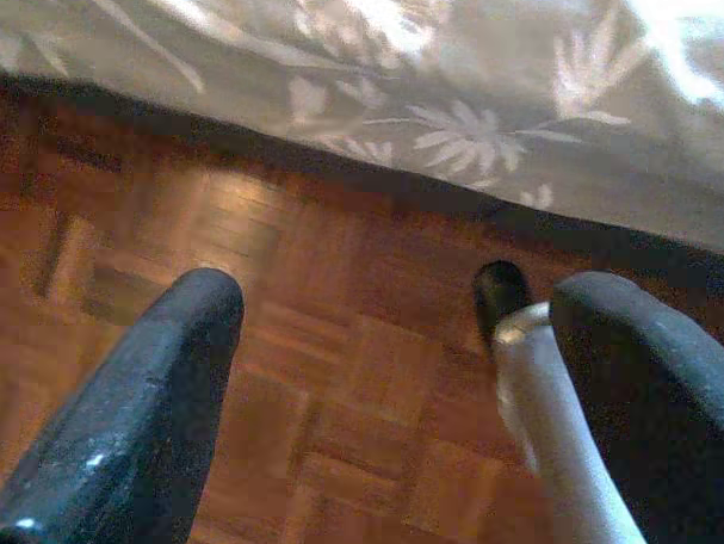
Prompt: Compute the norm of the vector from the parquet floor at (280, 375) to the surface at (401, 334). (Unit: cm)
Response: That's roughly 17.8 centimeters.

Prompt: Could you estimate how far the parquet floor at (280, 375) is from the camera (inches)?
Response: The parquet floor at (280, 375) sits about 26.4 inches away.

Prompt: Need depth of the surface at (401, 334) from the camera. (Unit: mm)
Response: The depth is 658 millimeters.

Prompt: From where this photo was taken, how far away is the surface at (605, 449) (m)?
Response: 0.085 meters from the camera.

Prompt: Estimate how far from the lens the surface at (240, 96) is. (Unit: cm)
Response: 32.3 centimeters, roughly.

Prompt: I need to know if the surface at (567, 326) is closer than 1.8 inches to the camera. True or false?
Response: false

